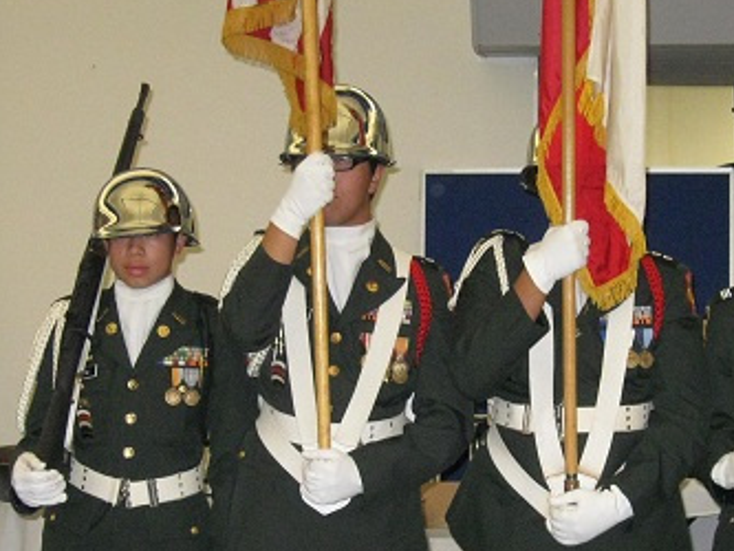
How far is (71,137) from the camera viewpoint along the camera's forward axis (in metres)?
7.20

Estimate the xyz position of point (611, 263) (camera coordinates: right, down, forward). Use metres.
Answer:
(0.49, -0.02, 3.12)

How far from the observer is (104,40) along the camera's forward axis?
7.20m

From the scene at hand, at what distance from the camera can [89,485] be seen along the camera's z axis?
10.8ft

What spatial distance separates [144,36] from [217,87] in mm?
404

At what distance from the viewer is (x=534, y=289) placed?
300 centimetres

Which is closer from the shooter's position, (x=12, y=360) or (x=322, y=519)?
(x=322, y=519)

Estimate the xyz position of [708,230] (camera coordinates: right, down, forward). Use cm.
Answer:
(135, -18, 615)

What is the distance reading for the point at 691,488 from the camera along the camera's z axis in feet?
18.1

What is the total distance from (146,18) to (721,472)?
4633 millimetres

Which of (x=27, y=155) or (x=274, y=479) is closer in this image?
(x=274, y=479)

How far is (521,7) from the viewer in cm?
638

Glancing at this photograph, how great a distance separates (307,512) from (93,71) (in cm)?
447

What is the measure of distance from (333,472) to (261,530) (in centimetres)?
24

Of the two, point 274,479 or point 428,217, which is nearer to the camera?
point 274,479

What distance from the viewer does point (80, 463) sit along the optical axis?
3314 millimetres

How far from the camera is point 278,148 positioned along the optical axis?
7.12 meters

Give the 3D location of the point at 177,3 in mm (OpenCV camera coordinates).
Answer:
(-854, -1228, 7165)

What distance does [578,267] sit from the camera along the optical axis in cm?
297

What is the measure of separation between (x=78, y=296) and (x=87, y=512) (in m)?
0.45

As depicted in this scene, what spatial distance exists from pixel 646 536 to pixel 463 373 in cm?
49
